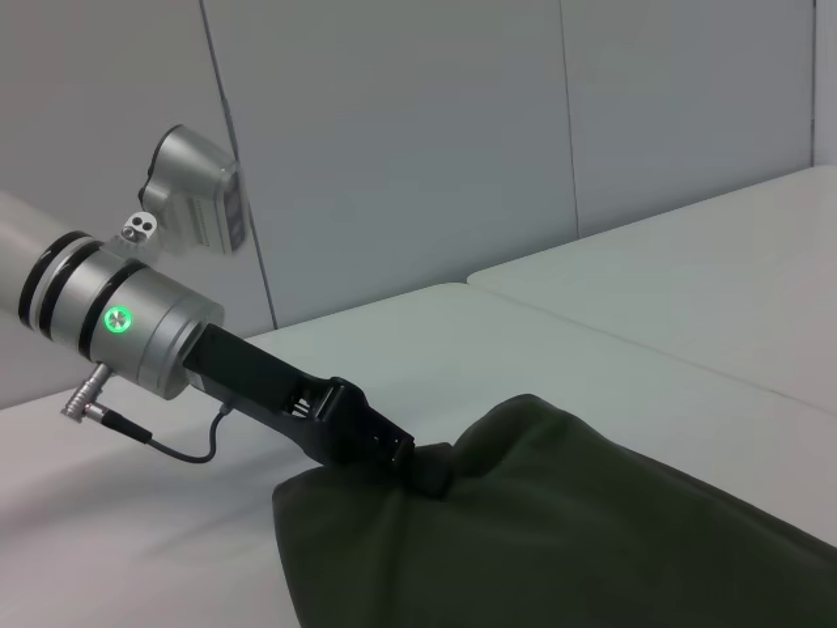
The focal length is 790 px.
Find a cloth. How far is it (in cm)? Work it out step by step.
Pixel: (559, 529)
Edge pixels: (275, 512), (763, 512)
Size in pixels = 763 - 275 = 488 px
Actual size ≈ 25.3 cm
Distance = focal length · actual size / size in pixels = 790 · 25.3 / 488 = 41.0 cm
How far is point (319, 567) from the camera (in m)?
0.393
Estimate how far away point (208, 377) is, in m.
0.432
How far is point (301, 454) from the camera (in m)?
0.533
